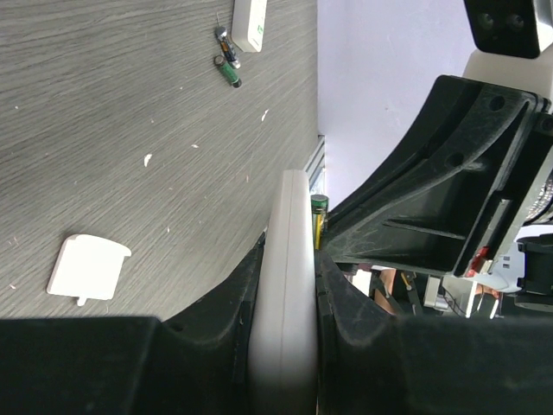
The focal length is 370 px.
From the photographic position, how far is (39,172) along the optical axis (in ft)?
0.628

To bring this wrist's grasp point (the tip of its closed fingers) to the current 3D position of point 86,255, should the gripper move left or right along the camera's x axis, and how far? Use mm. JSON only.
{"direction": "left", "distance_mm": 114}

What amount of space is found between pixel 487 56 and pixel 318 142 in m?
0.581

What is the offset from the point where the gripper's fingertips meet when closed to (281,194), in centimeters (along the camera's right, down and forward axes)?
(-0.1, -2.4, 1.1)

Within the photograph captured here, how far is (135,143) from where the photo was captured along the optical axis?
0.255 meters

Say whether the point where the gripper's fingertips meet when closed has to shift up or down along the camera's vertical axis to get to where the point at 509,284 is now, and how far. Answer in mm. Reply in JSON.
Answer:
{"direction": "down", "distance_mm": 84}

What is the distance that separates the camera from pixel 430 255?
207 mm

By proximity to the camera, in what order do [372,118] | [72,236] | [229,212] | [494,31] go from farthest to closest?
[372,118]
[229,212]
[72,236]
[494,31]

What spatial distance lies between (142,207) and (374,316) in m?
0.227

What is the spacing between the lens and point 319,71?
2.363 ft

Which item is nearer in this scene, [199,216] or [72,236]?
[72,236]

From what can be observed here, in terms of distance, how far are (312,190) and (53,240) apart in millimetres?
586

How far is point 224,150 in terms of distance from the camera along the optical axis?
1.248 feet

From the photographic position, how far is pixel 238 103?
0.399 m

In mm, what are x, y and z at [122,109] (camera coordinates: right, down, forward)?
(-98, -62, 240)

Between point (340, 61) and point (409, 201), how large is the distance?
583 millimetres

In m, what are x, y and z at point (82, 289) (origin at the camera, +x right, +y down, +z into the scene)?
(-0.114, 0.048, 0.224)

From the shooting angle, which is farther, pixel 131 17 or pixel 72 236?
pixel 131 17

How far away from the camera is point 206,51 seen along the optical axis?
12.89 inches

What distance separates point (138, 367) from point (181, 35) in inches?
11.63

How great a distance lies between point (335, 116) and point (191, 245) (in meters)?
0.515

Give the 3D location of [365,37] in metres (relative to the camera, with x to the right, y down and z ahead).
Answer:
(0.161, -0.307, 0.666)

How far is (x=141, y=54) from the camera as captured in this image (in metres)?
0.250

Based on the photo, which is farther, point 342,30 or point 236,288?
point 342,30

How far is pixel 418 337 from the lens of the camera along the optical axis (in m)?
0.036

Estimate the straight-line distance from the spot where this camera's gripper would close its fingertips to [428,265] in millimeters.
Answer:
99

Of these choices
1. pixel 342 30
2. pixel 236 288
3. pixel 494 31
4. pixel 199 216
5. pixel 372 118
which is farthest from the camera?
pixel 372 118
